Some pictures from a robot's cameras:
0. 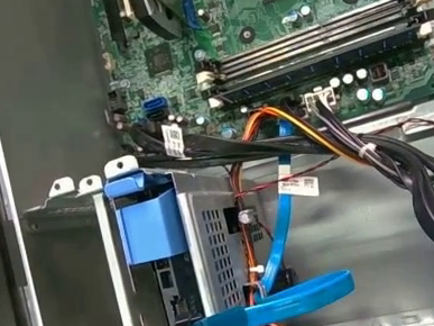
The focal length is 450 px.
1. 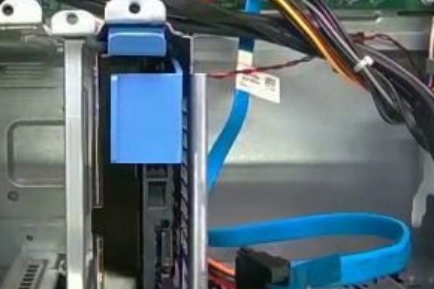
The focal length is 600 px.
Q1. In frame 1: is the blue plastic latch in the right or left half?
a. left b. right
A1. a. left

